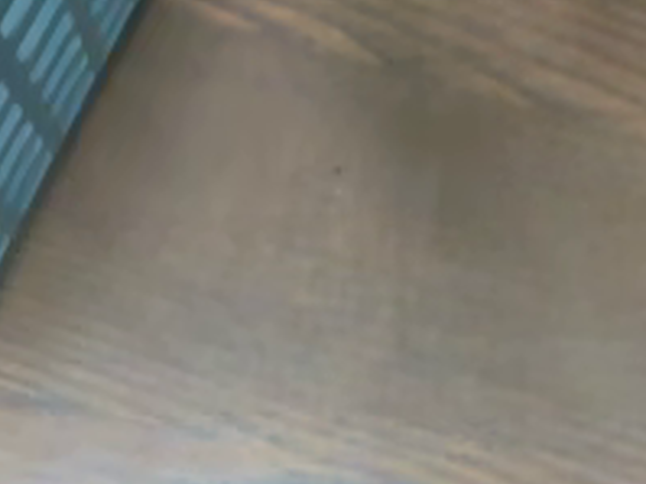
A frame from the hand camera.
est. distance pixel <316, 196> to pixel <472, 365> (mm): 105
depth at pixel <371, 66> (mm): 507
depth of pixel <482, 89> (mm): 503
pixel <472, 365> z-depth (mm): 478
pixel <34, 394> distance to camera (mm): 483
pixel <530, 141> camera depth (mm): 498
